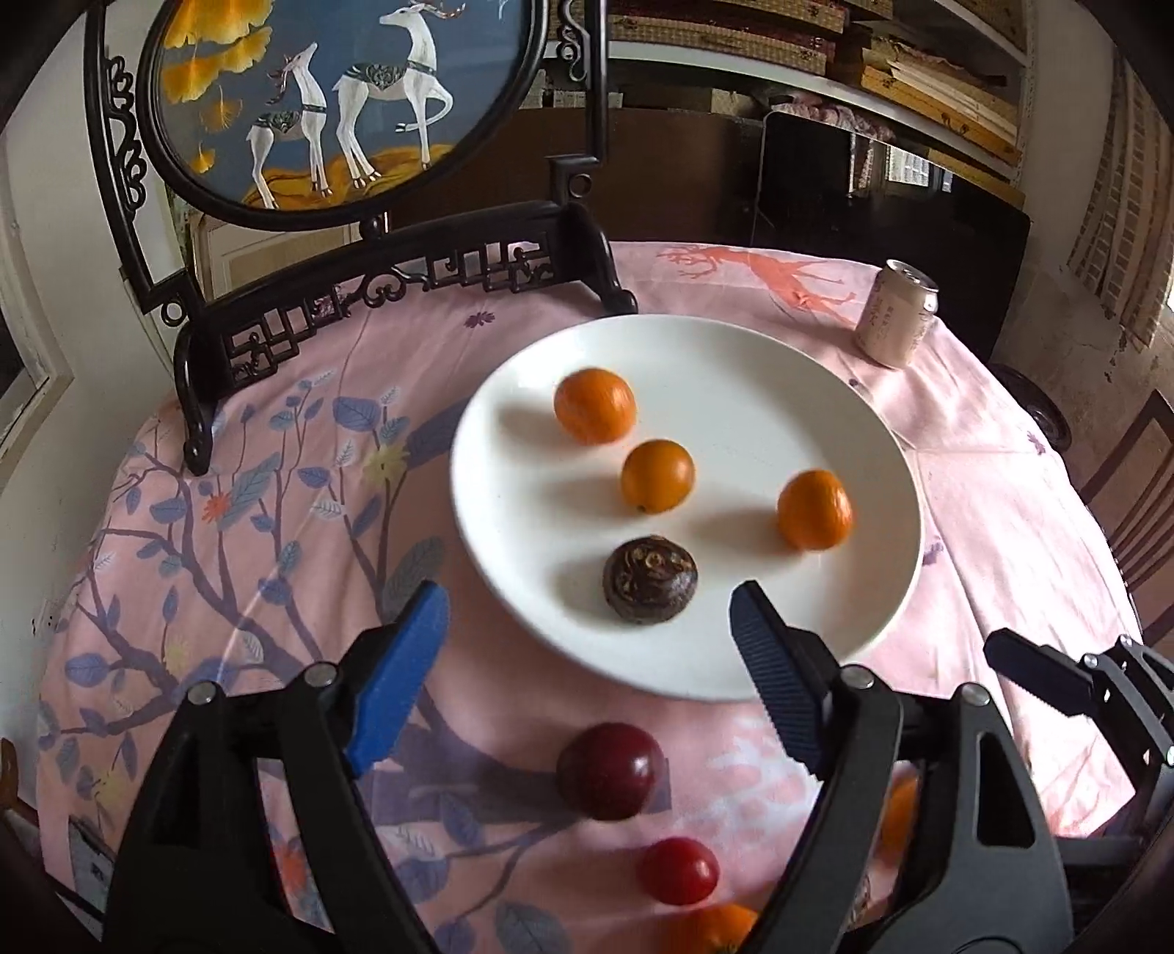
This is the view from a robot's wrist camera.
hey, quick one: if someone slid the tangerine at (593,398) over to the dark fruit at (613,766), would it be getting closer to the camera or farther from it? closer
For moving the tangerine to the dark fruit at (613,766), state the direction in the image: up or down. down
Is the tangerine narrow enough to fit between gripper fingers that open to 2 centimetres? nope
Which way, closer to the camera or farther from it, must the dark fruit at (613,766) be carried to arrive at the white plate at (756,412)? farther
